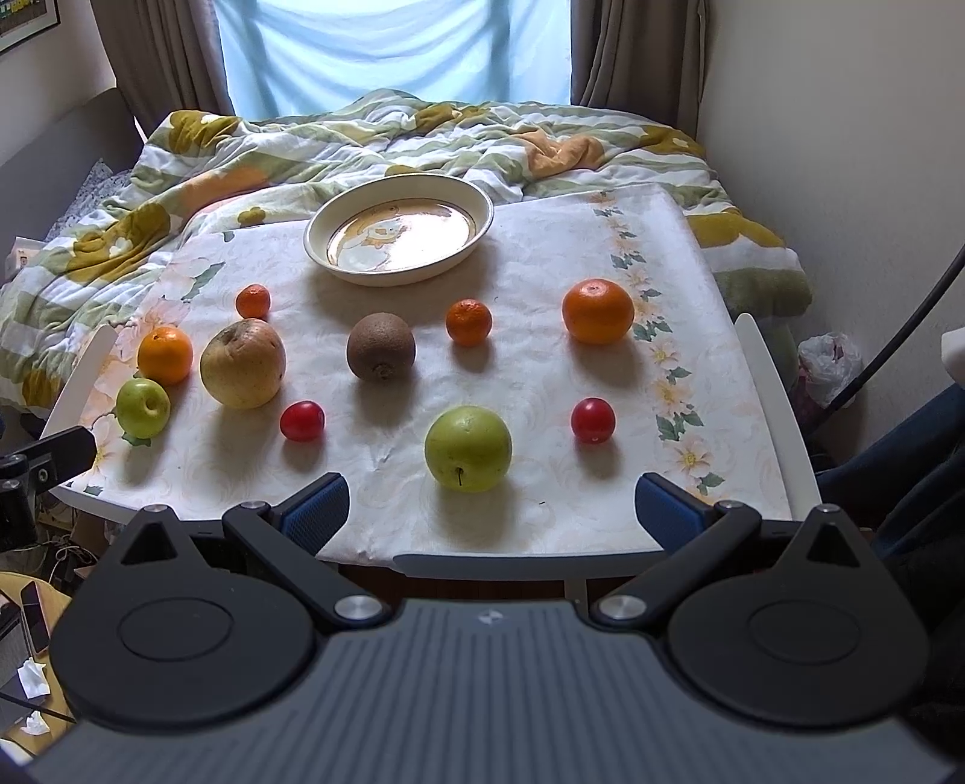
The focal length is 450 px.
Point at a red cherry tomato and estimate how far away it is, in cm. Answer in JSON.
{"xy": [591, 420], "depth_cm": 29.2}
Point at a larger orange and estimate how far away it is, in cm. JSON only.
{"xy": [597, 309], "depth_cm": 33.6}
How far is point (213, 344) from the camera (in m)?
0.303
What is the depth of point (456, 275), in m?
0.421
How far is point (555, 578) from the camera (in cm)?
22.7
